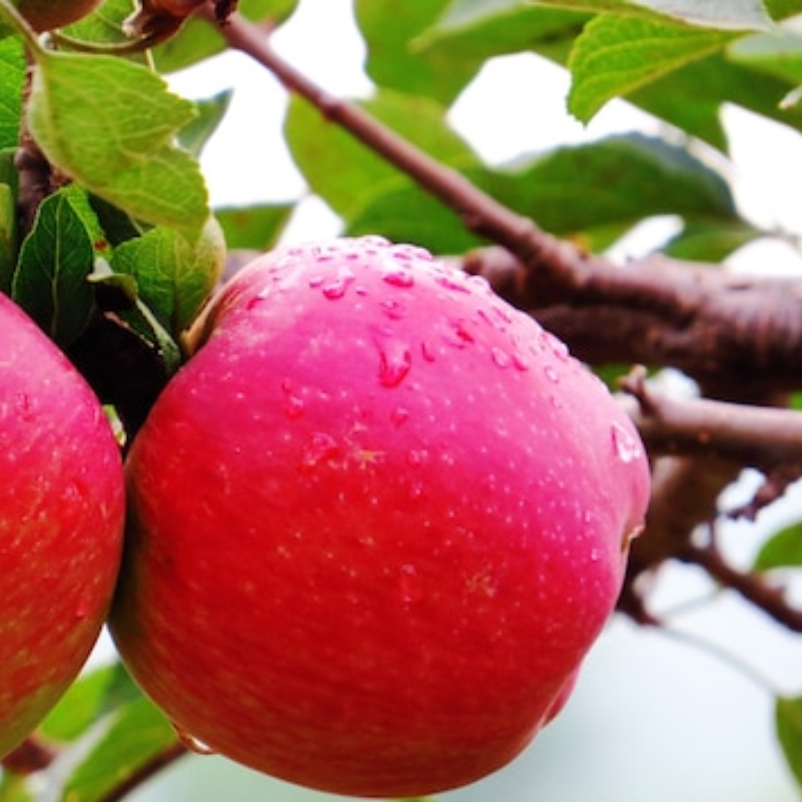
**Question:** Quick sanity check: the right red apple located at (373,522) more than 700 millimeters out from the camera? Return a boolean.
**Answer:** false

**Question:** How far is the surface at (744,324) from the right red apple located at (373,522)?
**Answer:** 18.8 centimeters

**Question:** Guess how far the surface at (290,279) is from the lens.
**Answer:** 37.5 centimeters

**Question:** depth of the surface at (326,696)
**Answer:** 35.5 centimeters

